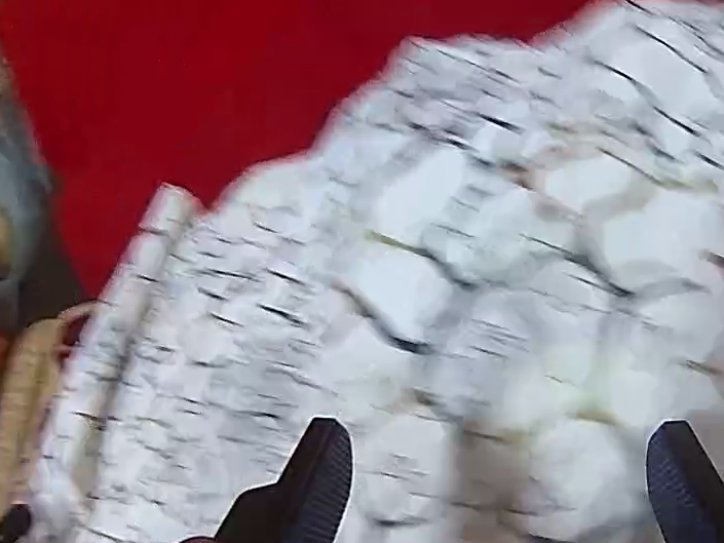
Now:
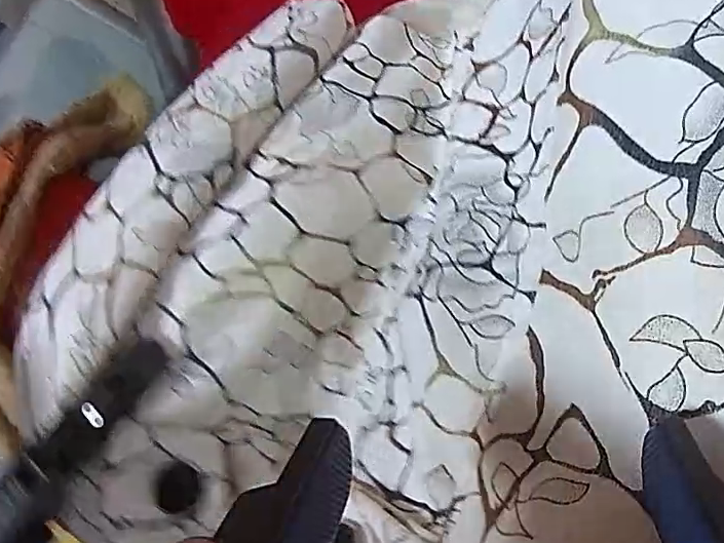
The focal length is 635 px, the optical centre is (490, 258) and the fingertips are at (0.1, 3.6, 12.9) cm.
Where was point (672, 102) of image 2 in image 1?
[410, 289]
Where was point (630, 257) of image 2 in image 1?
[372, 413]
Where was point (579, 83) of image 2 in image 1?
[345, 271]
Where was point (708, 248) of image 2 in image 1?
[427, 407]
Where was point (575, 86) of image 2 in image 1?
[342, 273]
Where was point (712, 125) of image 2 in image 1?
[436, 310]
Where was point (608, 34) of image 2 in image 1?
[367, 232]
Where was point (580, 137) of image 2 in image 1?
[342, 316]
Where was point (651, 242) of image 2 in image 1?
[386, 402]
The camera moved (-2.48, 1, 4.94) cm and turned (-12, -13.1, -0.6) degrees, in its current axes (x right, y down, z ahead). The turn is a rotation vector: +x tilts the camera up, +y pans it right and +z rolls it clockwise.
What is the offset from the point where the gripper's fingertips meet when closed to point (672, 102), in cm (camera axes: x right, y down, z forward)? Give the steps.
In image 1: (410, 289)
Lens distortion: too large to triangulate
Estimated depth ~ 14.9 cm
Right of the camera ~ 4.5 cm
Down from the camera ~ -3.9 cm
From the fingertips = (right, down, depth) - fingertips = (4.5, -3.9, 14.9) - (0.1, 3.6, 12.9) = (4.4, -7.5, 2.0) cm
Between the fingers? no
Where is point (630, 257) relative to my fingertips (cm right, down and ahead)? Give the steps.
In image 1: (372, 413)
Lens distortion: small
Corrected for the turn = (372, 413) rotated by (12, 13.1, 0.6) degrees = (519, 275)
Shift in x = 519 - 630 = -111 px
Pixels from centre = 519 - 490 = 29 px
Depth = (focal length * move right - pixels from centre * move ahead) / shift = (635 * (-2.48) - 29 * 4.94) / (-111) = (-1574.8 - 143.26) / (-111) = -1718.06 / (-111) = 15.5 cm
Right of the camera = (x - centre x) * depth / focal length = (630 - 490) * 15.5 / 635 = 3.4 cm
Down from the camera = (y - centre y) * depth / focal length = (257 - 258) * 15.5 / 635 = 0.0 cm
From the fingertips = (right, down, depth) - fingertips = (3.4, 0.0, 15.5) - (0.1, 3.6, 12.9) = (3.3, -3.6, 2.6) cm
Between the fingers? no
